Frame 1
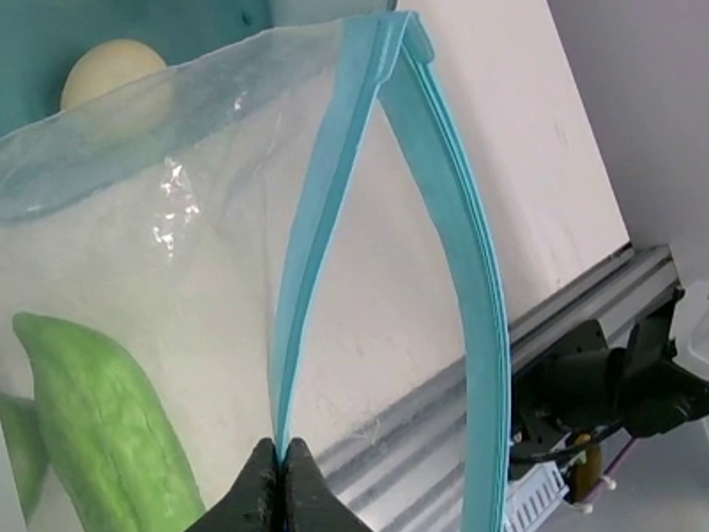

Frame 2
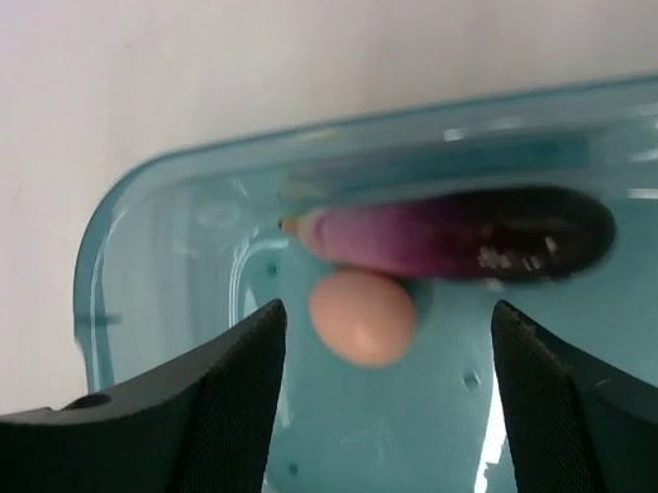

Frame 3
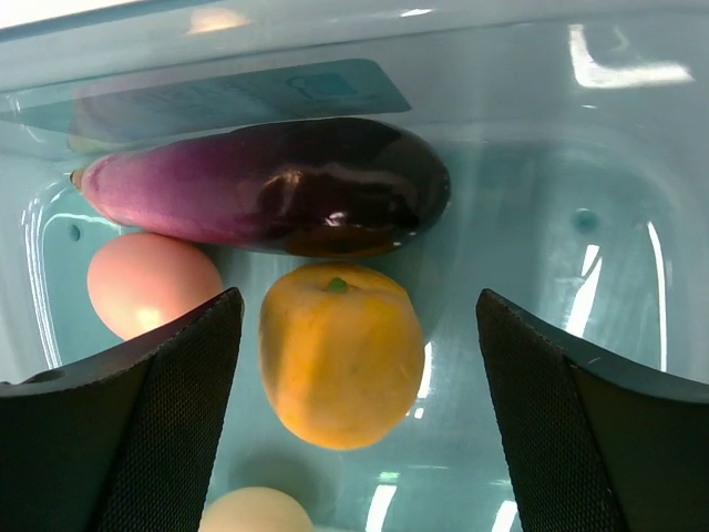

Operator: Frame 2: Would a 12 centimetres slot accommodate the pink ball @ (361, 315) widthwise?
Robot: Yes
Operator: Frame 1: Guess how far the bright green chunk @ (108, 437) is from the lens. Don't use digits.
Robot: Twenty-five centimetres
